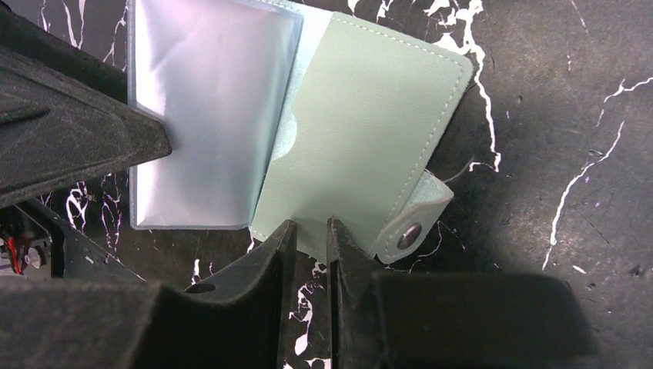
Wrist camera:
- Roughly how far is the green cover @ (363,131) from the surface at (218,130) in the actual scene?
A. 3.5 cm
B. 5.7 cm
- B
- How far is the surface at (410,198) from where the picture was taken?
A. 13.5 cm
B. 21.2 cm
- A
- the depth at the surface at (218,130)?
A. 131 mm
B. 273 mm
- A
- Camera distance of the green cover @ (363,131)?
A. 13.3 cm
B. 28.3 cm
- A
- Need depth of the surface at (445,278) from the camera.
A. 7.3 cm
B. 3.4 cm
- B
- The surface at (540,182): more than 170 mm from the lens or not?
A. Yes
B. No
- B
